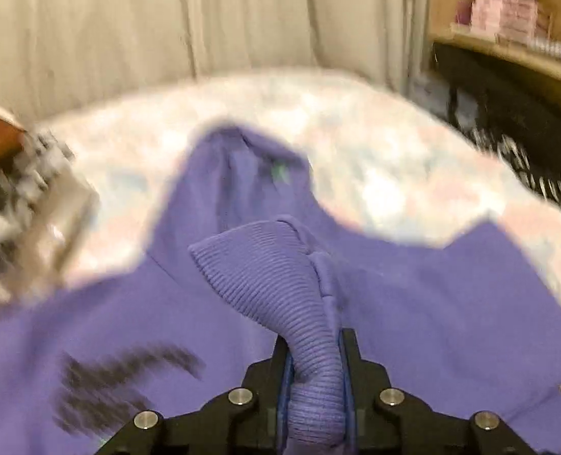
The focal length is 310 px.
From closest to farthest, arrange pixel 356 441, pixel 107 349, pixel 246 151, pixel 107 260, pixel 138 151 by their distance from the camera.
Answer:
pixel 356 441
pixel 107 349
pixel 107 260
pixel 246 151
pixel 138 151

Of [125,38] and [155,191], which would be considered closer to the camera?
[155,191]

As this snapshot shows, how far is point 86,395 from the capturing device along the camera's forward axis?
0.661ft

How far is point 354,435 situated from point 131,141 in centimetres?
72.6

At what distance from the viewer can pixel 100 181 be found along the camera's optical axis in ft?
1.661

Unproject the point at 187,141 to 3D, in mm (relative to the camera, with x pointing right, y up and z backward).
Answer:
(-192, 178, -616)

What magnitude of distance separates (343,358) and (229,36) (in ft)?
4.426

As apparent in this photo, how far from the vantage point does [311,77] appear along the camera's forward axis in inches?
40.10

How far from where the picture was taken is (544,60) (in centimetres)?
61.0

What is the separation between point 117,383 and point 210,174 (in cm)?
28.8

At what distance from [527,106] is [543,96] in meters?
0.093

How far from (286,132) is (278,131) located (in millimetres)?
20

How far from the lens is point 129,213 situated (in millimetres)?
423

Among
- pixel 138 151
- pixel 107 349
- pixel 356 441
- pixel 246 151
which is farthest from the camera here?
pixel 138 151

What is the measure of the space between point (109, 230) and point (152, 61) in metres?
1.072

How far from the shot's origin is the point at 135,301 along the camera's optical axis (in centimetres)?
27.9

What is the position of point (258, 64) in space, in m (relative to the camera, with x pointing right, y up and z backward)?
(-0.112, 0.698, -1.229)

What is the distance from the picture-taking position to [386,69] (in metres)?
1.189

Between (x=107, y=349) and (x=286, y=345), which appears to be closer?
(x=286, y=345)

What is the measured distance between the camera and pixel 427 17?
1065 millimetres

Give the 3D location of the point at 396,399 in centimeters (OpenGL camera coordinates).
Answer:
(2.8, -4.3, -6.7)

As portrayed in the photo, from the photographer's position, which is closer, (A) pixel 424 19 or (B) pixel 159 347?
(B) pixel 159 347

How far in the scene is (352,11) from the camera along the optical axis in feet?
3.476
